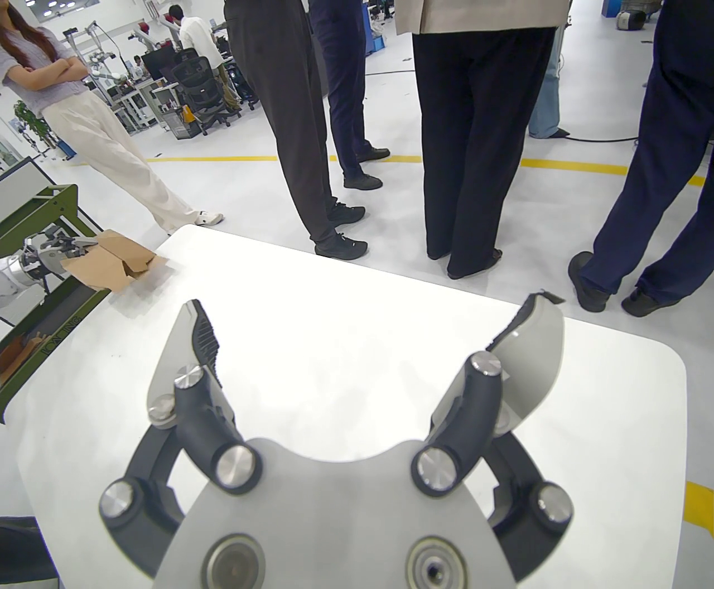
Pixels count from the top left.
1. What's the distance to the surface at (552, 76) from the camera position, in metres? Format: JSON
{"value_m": 1.451}
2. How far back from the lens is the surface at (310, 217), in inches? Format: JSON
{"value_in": 46.8}
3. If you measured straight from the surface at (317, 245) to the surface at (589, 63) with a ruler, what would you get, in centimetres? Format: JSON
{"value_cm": 343.7}
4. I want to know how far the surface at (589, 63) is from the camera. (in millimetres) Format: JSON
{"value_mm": 2330}
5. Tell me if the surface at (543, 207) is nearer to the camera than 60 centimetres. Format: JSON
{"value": false}
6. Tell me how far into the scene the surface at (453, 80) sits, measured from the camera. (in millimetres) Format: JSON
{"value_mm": 703}
